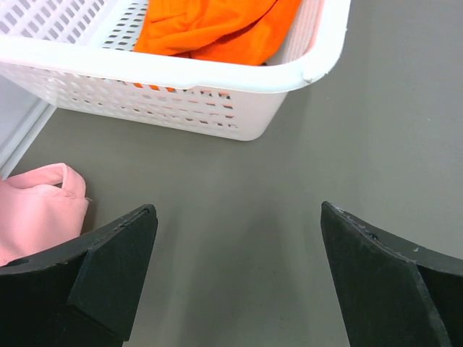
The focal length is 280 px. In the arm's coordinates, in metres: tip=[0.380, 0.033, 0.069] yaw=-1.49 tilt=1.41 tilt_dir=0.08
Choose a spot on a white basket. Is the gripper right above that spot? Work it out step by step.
White basket: pixel (218, 99)
Going straight down, the gripper lands at: (239, 240)
Gap right in the image ~ -0.009 m
Gap up in the image ~ 0.057 m
Image right, in the arm's axes = (cos(yaw), sin(yaw)) = (cos(-1.49), sin(-1.49)) = (0.081, -0.997)
Image up, in the arm's axes = (-sin(yaw), cos(yaw)) = (0.997, 0.081)
Move = gap right * image right + gap up * image up = -0.009 * (0.081, -0.997) + 0.057 * (0.997, 0.081) = (0.056, 0.014) m
Target = tip + move = (0.380, 0.033) + (0.056, 0.014) = (0.436, 0.047) m
Distance to move = sqrt(0.056**2 + 0.014**2) = 0.058 m
Lined up (within 0.02 m)? 0.058 >= 0.02, so no
